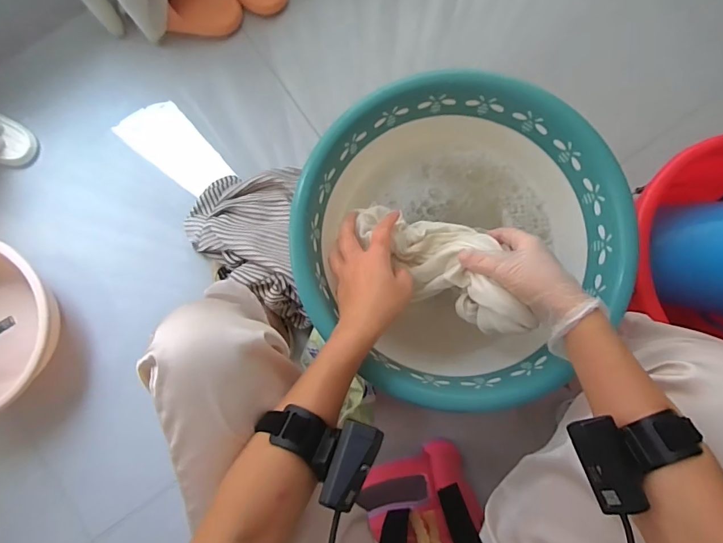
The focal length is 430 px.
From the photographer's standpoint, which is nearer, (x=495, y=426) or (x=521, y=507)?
(x=521, y=507)

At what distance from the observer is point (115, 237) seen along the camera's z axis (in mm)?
1161

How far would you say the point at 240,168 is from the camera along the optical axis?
5.209 ft

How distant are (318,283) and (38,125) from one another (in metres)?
0.917

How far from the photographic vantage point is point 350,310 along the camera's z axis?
42.9 cm

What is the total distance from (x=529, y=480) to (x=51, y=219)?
1.100 m

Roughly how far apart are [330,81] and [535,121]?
4.074 feet

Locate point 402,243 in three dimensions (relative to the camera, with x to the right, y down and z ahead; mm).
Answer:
(48, -32, 495)

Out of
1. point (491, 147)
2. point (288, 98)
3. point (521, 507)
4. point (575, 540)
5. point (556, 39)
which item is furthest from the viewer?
point (556, 39)

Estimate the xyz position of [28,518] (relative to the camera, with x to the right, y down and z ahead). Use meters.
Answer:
(-0.719, 0.534, 0.914)

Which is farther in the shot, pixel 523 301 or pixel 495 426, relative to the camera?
pixel 495 426

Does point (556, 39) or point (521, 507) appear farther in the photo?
point (556, 39)

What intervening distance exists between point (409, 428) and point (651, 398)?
509 mm

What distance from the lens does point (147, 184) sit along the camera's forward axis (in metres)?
1.300

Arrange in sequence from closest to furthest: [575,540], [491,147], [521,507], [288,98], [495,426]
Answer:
[575,540]
[521,507]
[491,147]
[495,426]
[288,98]

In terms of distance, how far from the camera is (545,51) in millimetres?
2128

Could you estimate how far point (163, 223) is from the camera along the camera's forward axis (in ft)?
4.368

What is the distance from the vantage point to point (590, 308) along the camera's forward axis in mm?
376

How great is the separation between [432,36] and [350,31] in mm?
469

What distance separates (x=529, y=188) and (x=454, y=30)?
1.539m

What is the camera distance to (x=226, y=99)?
4.187ft

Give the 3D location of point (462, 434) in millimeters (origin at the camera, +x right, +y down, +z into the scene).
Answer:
(186, 302, 787)

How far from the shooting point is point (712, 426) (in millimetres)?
358
